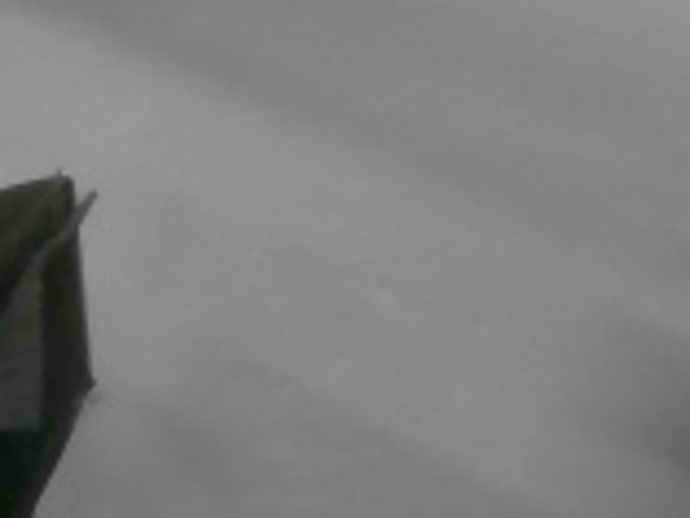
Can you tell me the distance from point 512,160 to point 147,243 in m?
0.051

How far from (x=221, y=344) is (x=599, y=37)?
0.234ft

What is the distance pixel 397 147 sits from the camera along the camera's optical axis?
132 millimetres

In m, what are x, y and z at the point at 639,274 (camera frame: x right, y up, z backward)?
(0.038, -0.002, -0.125)

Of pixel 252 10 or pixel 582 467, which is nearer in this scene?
pixel 582 467

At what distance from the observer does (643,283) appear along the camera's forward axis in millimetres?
124

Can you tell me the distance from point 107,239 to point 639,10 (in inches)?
3.34

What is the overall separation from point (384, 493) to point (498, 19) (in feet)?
0.234

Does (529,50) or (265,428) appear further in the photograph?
(529,50)

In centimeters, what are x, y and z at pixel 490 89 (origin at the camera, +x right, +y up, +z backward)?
(2.1, 2.4, -13.6)

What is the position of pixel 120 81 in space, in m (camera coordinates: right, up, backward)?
(-0.033, 0.026, -0.137)

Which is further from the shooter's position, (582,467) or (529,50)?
(529,50)

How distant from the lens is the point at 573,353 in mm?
121

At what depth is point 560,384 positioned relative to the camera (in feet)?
0.390

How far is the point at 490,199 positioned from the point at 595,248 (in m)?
0.015

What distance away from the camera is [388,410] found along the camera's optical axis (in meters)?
0.118

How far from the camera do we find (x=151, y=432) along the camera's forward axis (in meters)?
0.117

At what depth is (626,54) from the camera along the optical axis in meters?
0.139

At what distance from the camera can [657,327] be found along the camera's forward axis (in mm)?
122

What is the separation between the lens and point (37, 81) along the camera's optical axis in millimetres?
137

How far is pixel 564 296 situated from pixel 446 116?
30 mm
